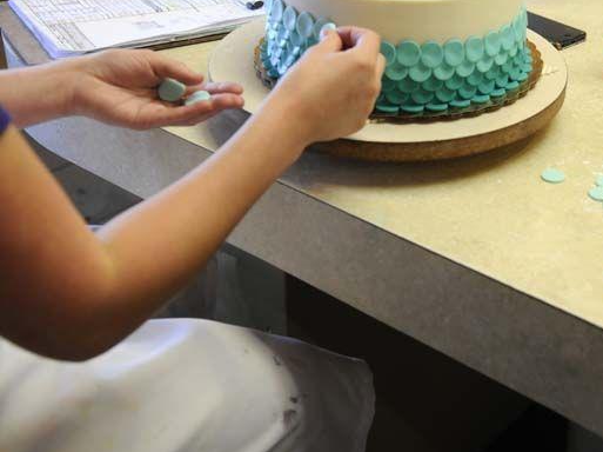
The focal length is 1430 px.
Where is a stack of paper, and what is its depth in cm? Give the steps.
Position in the image: (132, 13)
Opposite edges: (26, 22), (261, 11)
Span in the image = sqrt((261 - 26)^2 + (22 - 11)^2) = 235 px
Real span ≈ 26.1 cm
Depth = focal length * real span / span in the image = 1430 * 26.1 / 235 = 158.8 cm
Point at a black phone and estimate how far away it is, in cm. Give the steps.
Position in the image: (555, 31)
Opposite edges: (528, 19), (583, 40)
Span in the image = sqrt((583 - 528)^2 + (40 - 19)^2) = 59 px
Real span ≈ 6.4 cm
Depth = focal length * real span / span in the image = 1430 * 6.4 / 59 = 155.1 cm
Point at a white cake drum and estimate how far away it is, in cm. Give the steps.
Position in the image: (413, 133)
Opposite edges: (212, 77), (547, 123)
Span in the image = sqrt((547 - 212)^2 + (123 - 77)^2) = 338 px
Real span ≈ 29.9 cm
Depth = focal length * real span / span in the image = 1430 * 29.9 / 338 = 126.5 cm
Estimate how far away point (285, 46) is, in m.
1.307
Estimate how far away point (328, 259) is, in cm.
124.5
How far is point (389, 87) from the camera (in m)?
1.267
